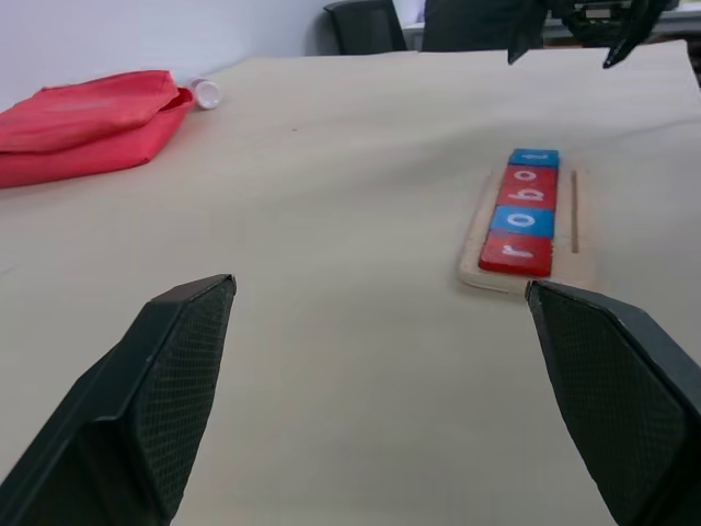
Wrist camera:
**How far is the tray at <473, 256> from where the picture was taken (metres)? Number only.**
0.218

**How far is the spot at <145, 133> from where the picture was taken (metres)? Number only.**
0.425

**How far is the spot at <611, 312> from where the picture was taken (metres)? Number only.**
0.072

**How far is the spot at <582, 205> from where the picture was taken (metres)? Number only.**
0.246

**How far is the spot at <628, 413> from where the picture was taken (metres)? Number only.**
0.066

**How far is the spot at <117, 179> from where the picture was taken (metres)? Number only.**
0.392

